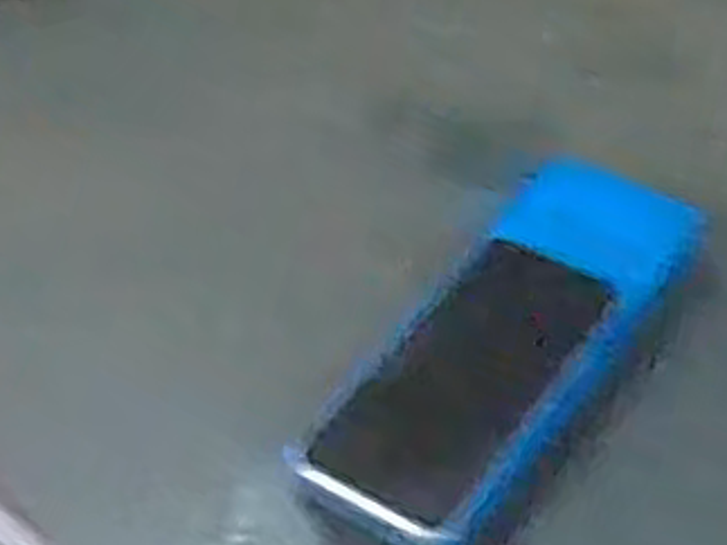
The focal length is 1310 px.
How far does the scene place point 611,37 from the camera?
0.84 m

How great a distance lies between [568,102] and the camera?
0.81 meters

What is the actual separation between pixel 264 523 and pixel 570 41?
1.367ft

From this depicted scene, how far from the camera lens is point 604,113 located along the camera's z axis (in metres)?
0.81

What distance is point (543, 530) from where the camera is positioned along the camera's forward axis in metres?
0.54

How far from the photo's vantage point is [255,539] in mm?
562

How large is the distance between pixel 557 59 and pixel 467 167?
9.9 centimetres

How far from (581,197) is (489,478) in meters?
0.18

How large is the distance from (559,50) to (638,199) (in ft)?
0.63

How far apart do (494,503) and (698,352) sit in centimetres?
14.0

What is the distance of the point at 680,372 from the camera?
606mm

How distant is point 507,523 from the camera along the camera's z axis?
539 mm

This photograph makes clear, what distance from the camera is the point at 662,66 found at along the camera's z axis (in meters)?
0.83

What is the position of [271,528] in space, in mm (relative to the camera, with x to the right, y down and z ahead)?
(-39, 108, 561)

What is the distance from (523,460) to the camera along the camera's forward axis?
55.8cm

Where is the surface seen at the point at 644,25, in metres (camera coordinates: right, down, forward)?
(0.184, -0.162, 0.846)

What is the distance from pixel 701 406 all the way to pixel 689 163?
0.720 ft

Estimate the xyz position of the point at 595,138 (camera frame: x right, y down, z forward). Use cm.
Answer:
(14.2, -8.2, 79.4)
